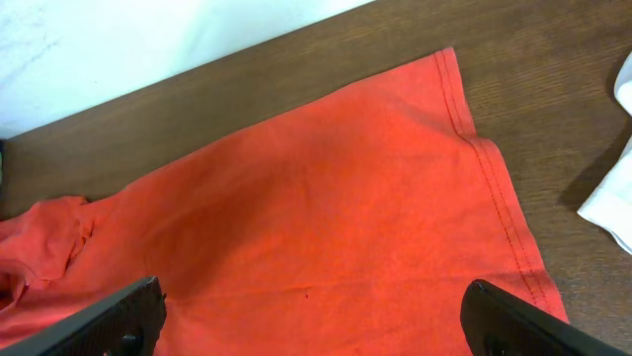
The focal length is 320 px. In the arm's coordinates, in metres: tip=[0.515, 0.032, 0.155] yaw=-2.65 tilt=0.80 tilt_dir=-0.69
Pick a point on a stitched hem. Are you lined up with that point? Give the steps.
Stitched hem: pixel (494, 178)
Where the gripper would land if lowered straight down: (392, 283)
Error right in the picture ≈ 0.077 m
Error up in the picture ≈ 0.073 m
Picture right, in the arm's axes = (cos(yaw), sin(yaw)) = (cos(-2.65), sin(-2.65)) = (-0.882, -0.472)
Picture up, in the arm's axes = (-sin(yaw), cos(yaw)) = (0.472, -0.882)
Move = error right · picture right + error up · picture up = 0.077 · (-0.882, -0.472) + 0.073 · (0.472, -0.882) = (-0.033, -0.101) m
Goal = tip + move = (0.515, 0.032) + (-0.033, -0.101) = (0.482, -0.069) m
Length of the move = √((-0.033)² + (-0.101)²) = 0.106 m
Lined up (within 0.02 m)? 0.106 ≥ 0.02, so no
